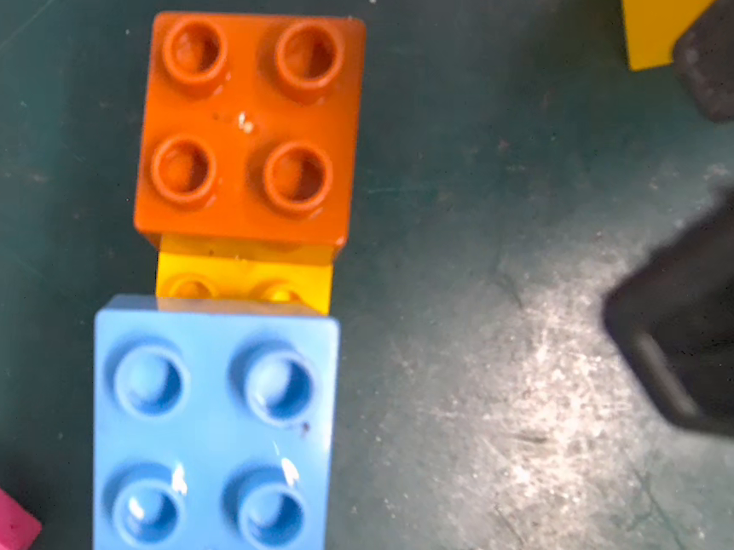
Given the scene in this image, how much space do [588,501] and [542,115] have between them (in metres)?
0.083

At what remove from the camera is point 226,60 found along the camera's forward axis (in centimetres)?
8.8

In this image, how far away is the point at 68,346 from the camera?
126 mm

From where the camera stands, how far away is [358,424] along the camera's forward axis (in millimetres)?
137

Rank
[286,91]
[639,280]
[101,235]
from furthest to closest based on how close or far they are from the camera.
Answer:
[101,235]
[286,91]
[639,280]

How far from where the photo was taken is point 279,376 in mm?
78

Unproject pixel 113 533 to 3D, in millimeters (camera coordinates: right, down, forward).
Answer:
(-35, 34, 71)

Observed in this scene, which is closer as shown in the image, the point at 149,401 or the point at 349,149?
the point at 149,401

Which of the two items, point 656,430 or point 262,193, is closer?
point 262,193

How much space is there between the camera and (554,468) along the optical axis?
0.473 feet

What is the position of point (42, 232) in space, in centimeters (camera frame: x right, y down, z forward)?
(-7.9, -1.1, 12.8)

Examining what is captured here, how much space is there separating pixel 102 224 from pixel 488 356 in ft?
0.314

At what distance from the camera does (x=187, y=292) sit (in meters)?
0.095

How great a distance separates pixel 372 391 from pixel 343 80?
0.225 ft

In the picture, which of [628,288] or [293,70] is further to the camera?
[293,70]

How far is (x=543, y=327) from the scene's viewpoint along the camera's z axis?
146 millimetres

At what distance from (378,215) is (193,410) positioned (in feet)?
0.256

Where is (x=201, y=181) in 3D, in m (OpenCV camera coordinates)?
(-0.026, -0.014, 0.090)

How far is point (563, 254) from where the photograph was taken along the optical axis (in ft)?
0.487

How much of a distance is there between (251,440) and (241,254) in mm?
32

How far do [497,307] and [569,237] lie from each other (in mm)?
21

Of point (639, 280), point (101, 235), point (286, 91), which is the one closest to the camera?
point (639, 280)

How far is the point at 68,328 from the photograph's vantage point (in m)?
0.127
